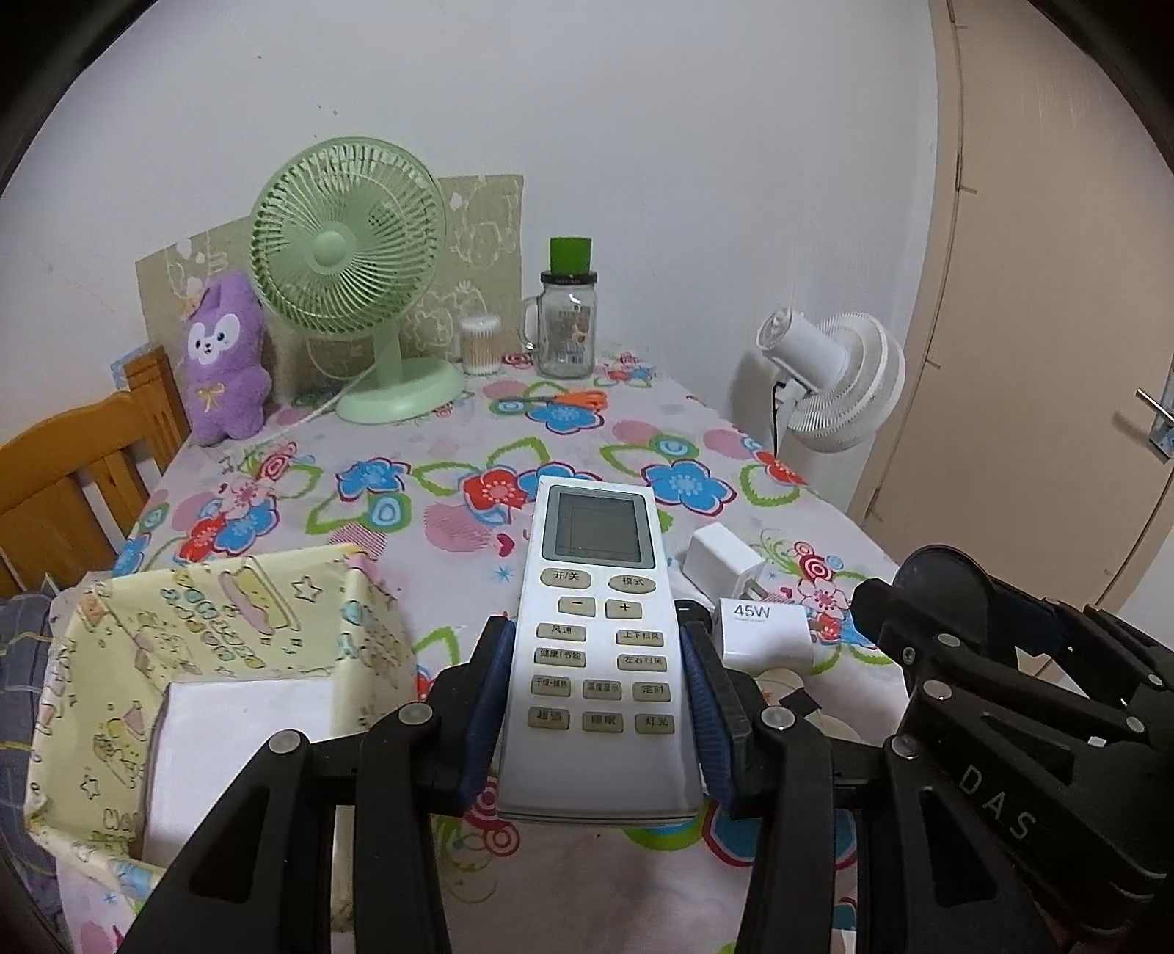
Prompt: Which side of the white remote control is the green fan not on, right or left?
Response: right

Prompt: If the white remote control slides left in the image, does the sideways gap between it and the green fan get smaller?
Response: yes

